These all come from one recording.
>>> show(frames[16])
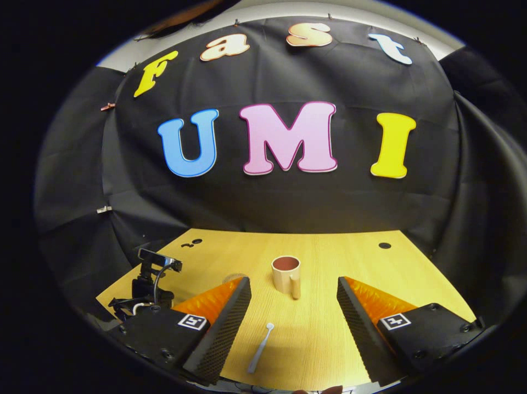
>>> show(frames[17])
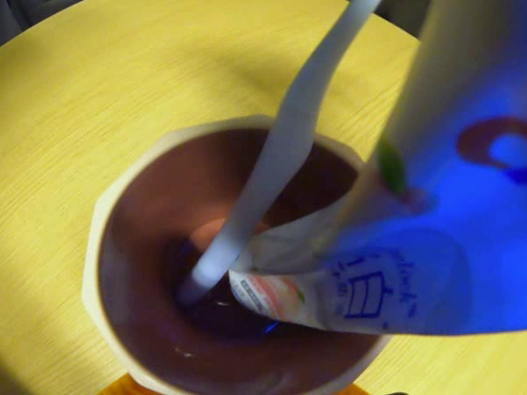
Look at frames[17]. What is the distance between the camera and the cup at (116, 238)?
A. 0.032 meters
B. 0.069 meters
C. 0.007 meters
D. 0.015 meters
B
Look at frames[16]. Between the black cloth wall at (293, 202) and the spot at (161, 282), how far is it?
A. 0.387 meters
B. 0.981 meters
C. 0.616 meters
C
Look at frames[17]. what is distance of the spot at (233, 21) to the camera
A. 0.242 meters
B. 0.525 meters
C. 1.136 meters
A
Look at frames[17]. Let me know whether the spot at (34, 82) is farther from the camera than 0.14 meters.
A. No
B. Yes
B
